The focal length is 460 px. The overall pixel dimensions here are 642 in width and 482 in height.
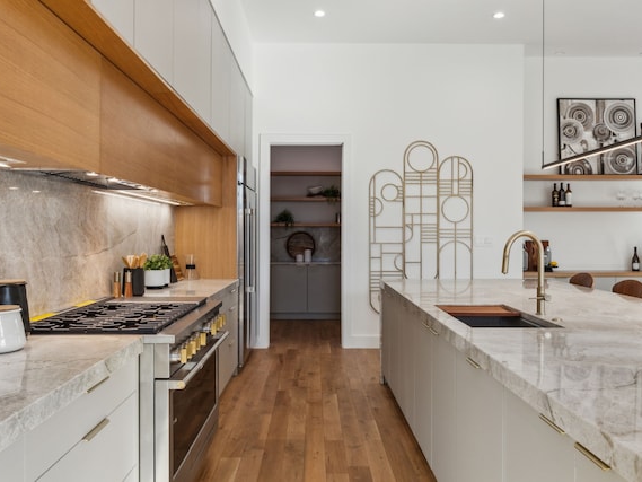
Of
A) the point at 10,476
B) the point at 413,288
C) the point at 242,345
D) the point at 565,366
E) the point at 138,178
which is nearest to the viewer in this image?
the point at 10,476

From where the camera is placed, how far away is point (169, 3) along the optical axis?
7.19 feet

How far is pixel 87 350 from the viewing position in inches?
57.1

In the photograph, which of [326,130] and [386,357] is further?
[326,130]

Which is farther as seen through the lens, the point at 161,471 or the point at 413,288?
the point at 413,288

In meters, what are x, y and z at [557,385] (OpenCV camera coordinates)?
(0.56, 0.34, 1.11)

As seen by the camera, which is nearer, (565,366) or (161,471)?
(565,366)

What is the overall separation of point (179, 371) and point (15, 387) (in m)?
0.76

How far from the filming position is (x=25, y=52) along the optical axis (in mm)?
1279

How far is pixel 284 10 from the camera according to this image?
13.9ft

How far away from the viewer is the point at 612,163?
546cm

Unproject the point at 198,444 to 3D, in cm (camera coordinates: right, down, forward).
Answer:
(-57, 94, 214)

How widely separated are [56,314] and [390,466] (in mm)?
1801

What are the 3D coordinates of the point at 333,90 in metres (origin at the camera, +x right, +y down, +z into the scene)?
(0.13, -1.64, 5.08)

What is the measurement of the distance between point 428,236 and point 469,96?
63.4 inches

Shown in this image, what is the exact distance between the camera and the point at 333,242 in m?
7.02

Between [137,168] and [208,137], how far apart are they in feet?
4.16

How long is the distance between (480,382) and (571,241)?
4669 millimetres

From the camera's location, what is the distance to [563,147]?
546 cm

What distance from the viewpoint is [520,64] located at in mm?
5151

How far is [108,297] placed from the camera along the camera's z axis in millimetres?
2576

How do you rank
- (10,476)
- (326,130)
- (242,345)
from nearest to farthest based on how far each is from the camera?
(10,476) → (242,345) → (326,130)

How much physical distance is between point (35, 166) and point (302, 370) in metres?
3.06
